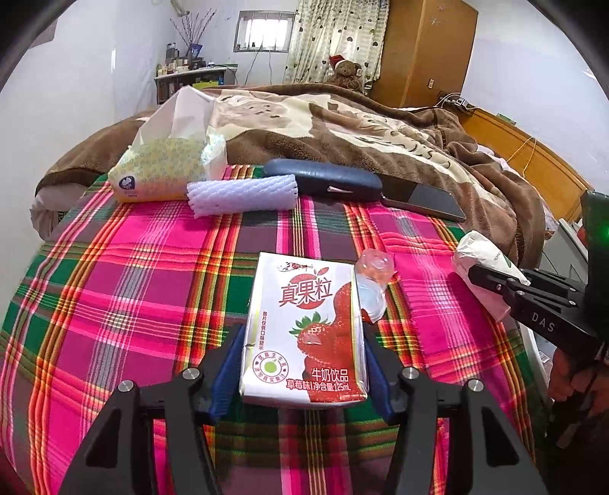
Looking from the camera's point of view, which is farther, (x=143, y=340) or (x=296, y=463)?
(x=143, y=340)

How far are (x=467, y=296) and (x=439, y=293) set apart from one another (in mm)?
40

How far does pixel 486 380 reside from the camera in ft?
0.44

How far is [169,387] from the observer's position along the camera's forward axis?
0.06 meters

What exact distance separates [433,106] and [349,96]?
88.5cm

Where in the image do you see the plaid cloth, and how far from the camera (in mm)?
[152,289], 155 mm

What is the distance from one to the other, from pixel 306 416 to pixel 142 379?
10.5 cm

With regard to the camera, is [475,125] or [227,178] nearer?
[227,178]

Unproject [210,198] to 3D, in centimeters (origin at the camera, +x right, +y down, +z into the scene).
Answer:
(-8.5, -6.4, 19.9)

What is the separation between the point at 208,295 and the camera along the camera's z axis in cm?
16.1

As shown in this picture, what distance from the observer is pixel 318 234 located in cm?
22.2

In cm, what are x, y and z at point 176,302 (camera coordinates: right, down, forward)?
(-9.2, 2.6, 15.3)

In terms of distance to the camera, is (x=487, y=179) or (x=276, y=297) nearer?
(x=276, y=297)

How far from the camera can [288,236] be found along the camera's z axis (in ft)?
0.70

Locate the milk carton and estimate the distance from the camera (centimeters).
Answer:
(305,328), 9.5 centimeters

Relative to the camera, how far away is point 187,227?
205mm

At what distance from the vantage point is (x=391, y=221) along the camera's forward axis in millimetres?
253

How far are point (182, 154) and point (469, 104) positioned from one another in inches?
78.87

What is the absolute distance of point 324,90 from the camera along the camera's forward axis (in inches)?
44.00
